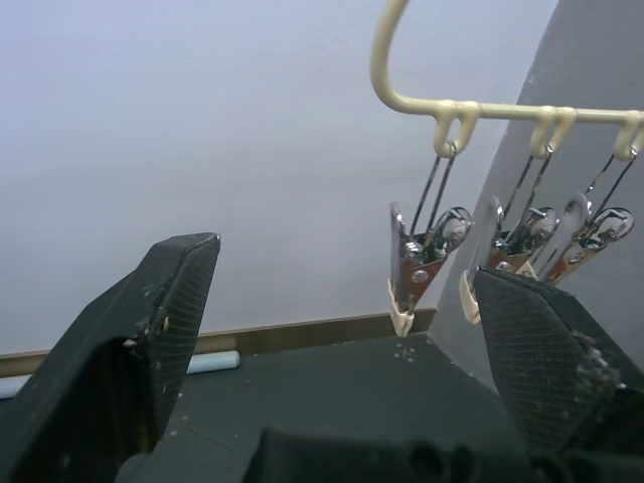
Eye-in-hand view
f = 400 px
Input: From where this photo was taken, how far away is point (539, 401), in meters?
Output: 0.075 m.
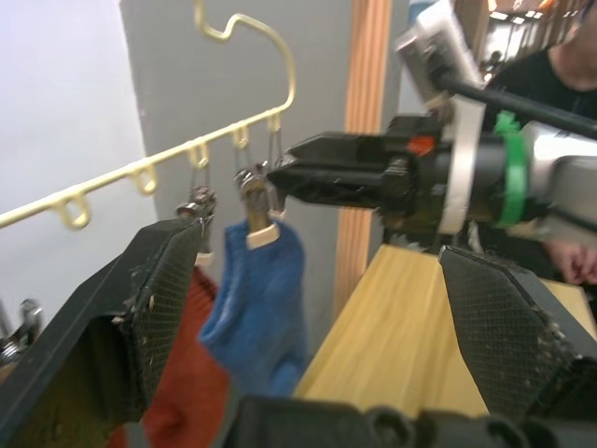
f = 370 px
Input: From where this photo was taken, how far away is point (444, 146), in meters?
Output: 0.188 m.
